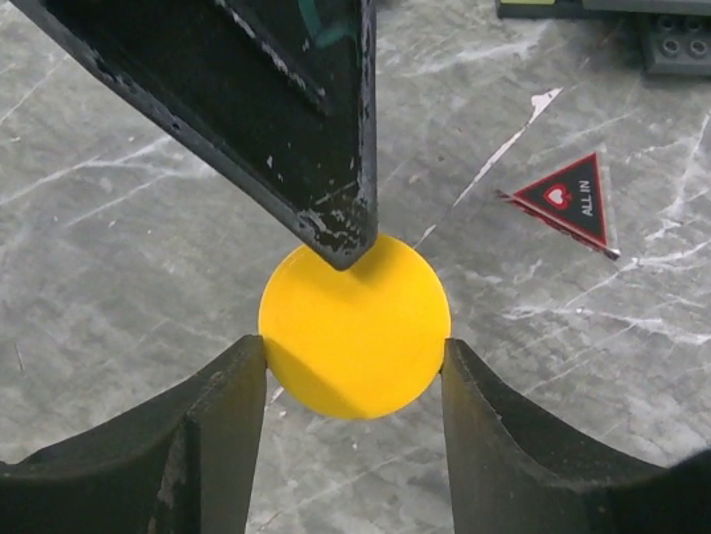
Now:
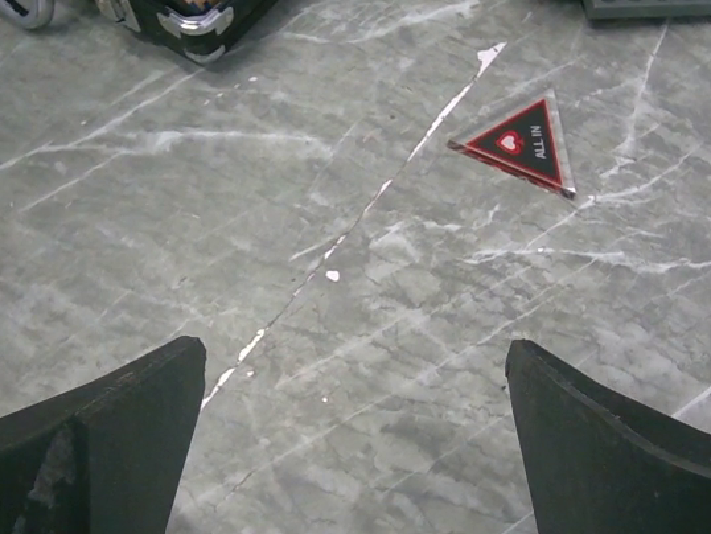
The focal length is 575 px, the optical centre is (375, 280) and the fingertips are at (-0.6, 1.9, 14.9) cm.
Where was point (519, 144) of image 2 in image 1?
[566, 199]
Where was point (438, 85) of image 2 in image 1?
[489, 128]
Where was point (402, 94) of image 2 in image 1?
[452, 135]
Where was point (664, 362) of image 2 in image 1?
[693, 437]
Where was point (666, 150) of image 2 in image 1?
out of view
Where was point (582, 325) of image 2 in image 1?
[614, 392]
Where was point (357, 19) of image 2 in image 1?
[412, 51]
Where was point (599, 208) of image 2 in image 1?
[641, 271]
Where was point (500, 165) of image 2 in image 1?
[545, 219]
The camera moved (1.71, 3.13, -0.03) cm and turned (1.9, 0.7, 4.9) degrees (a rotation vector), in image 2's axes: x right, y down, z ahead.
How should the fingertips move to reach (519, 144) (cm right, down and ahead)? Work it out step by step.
Match in image 1: (566, 199)
Lens distortion: small
Corrected for the turn = (566, 199) rotated by (-1.9, -0.7, -4.9) degrees = (551, 203)
Disparity in y = 203 − 144 = 59 px
Pixels from centre = 203 − 280 = -77 px
Depth = (focal length × move down − pixels from centre × move ahead) ÷ disparity = (575 × 3.13 − (-77) × (-0.03)) ÷ 59 = (1799.75 − 2.31) ÷ 59 = 1797.44 ÷ 59 = 30.5 cm
Right of the camera = (x − centre x) × depth ÷ focal length = (519 − 375) × 30.5 ÷ 575 = 7.6 cm
Down from the camera = (y − centre y) × depth ÷ focal length = (144 − 280) × 30.5 ÷ 575 = -7.2 cm
From the fingertips = (right, down, depth) − fingertips = (7.6, -7.2, 30.5) − (-0.6, 1.9, 14.9) = (8.2, -9.1, 15.6) cm
Would closing now pinch that exact spot? no
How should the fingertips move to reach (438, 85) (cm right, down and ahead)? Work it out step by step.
Match in image 1: (489, 128)
Lens distortion: small
Corrected for the turn = (489, 128) rotated by (-1.9, -0.7, -4.9) degrees = (468, 140)
Disparity in y = 140 − 85 = 55 px
Pixels from centre = 140 − 280 = -140 px
Depth = (focal length × move down − pixels from centre × move ahead) ÷ disparity = (575 × 3.13 − (-140) × (-0.03)) ÷ 55 = (1799.75 − 4.2) ÷ 55 = 1795.55 ÷ 55 = 32.6 cm
Right of the camera = (x − centre x) × depth ÷ focal length = (438 − 375) × 32.6 ÷ 575 = 3.6 cm
Down from the camera = (y − centre y) × depth ÷ focal length = (85 − 280) × 32.6 ÷ 575 = -11.1 cm
From the fingertips = (right, down, depth) − fingertips = (3.6, -11.1, 32.6) − (-0.6, 1.9, 14.9) = (4.2, -13.0, 17.7) cm
Would closing now pinch that exact spot? no
